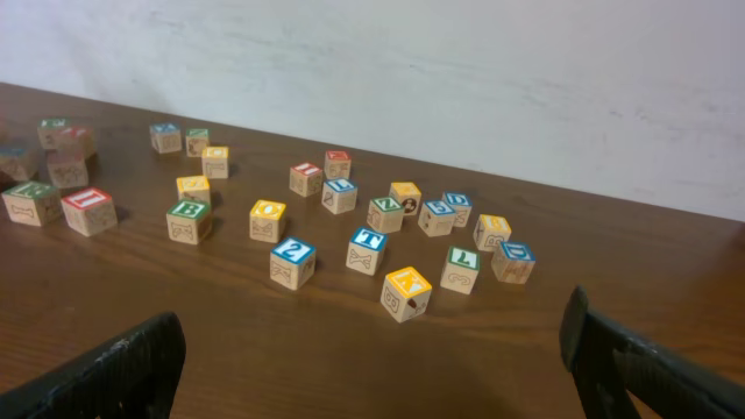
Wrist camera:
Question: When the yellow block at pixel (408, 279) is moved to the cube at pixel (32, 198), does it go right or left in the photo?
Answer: left

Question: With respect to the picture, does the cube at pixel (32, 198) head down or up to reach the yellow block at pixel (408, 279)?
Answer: down

